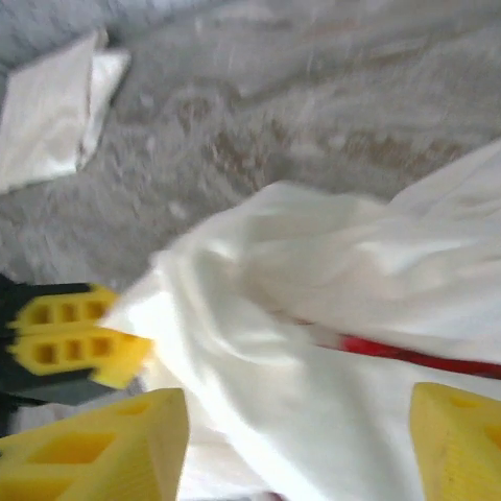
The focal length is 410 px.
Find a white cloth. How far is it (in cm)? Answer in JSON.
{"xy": [57, 96], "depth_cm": 58.8}
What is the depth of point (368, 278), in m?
0.232
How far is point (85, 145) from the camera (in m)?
0.535
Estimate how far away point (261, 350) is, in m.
0.177
